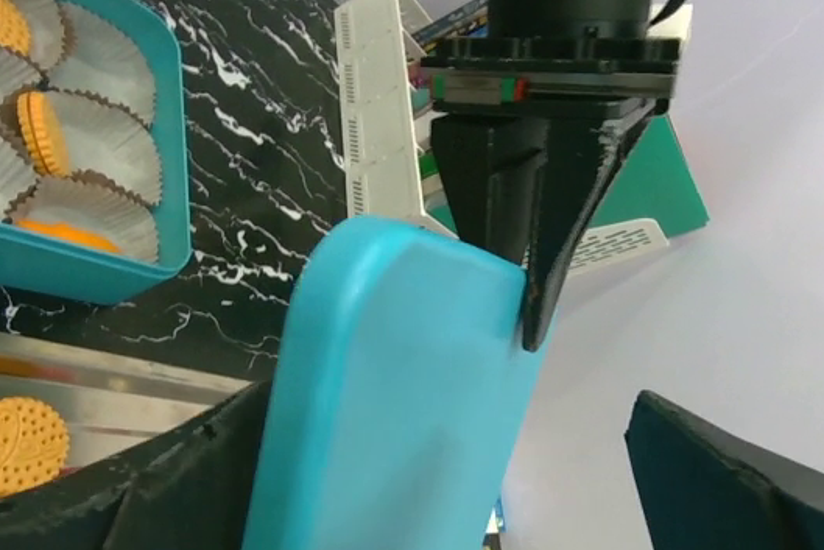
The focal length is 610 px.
required lateral move for the orange cookie seen at (x=10, y=443): left
gripper advance to level with the orange cookie seen at (x=10, y=443) (cm): 6.2
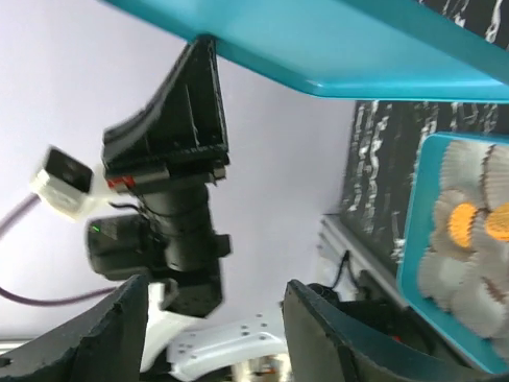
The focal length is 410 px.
required lateral move for the lid seen at (x=332, y=34): right
gripper advance to level with the lid seen at (x=332, y=34) (cm): 12.1
